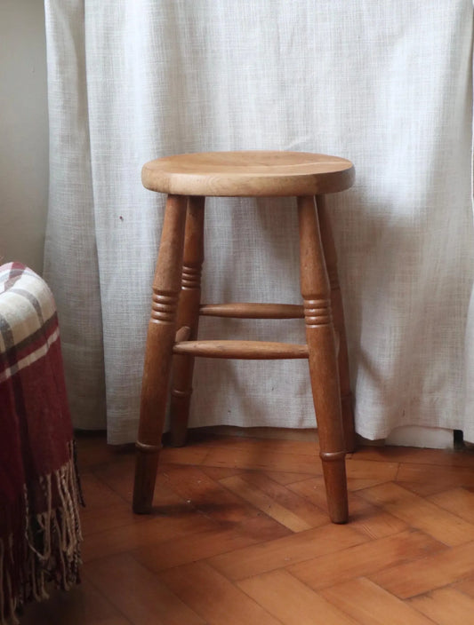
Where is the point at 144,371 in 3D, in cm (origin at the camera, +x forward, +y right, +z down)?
(118, -13, 8)

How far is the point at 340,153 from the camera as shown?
1.33m

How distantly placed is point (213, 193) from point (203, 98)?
12.4 inches

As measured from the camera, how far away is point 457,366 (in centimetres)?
139

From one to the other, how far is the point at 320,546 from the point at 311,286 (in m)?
0.34

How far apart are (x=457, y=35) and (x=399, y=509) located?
2.26ft

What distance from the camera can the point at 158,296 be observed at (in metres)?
1.16

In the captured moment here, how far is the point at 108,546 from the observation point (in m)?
1.14

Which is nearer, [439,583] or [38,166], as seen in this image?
[439,583]

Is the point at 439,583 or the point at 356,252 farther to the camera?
the point at 356,252

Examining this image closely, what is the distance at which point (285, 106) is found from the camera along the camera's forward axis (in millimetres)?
1326

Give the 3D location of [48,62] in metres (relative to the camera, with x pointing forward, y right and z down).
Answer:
(1.33, -0.29, -0.39)

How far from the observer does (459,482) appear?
4.29ft

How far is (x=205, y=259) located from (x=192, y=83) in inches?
11.0

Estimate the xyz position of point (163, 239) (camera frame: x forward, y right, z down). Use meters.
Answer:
(1.15, -0.10, -0.10)

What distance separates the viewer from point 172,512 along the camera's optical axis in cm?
123

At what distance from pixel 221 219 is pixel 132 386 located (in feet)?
1.01

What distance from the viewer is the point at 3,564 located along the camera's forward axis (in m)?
0.81

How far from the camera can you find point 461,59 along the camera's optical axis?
1249mm

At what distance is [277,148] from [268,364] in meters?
0.36
